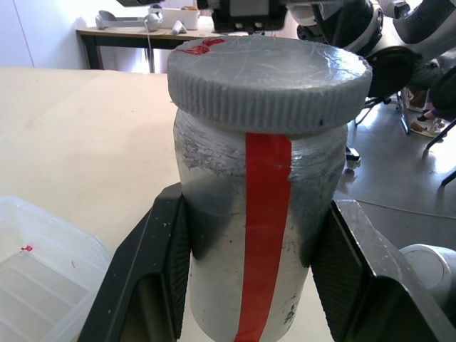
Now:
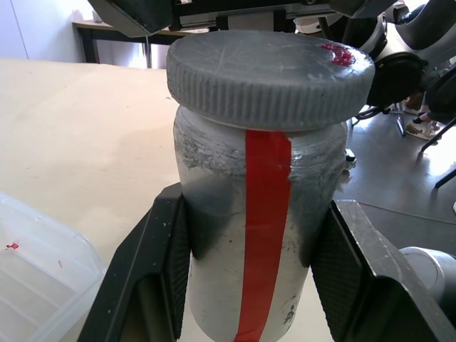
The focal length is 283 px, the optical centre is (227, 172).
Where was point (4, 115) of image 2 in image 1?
[14, 123]
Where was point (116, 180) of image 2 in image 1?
[124, 183]
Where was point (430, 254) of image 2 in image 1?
[436, 251]
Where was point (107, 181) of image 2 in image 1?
[116, 184]
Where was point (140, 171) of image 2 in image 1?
[146, 174]
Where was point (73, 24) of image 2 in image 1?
[76, 32]
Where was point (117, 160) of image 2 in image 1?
[125, 164]
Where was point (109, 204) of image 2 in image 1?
[118, 207]
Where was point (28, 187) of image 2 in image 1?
[40, 192]
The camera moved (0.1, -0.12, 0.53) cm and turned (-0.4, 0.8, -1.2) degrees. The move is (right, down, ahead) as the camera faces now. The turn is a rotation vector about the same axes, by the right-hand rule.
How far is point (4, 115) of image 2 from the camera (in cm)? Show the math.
In image 1: (14, 123)
Lens distortion: too large to triangulate
Depth by eye ≈ 37.4 cm
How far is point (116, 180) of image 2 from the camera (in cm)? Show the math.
In image 1: (124, 183)
Lens distortion: small
With the camera's turn undone = (124, 183) rotated by (0.4, -0.8, 1.2) degrees = (119, 179)
Parallax in x = 119 − 116 = 3 px, too small to triangulate
Depth by eye ≈ 27.5 cm
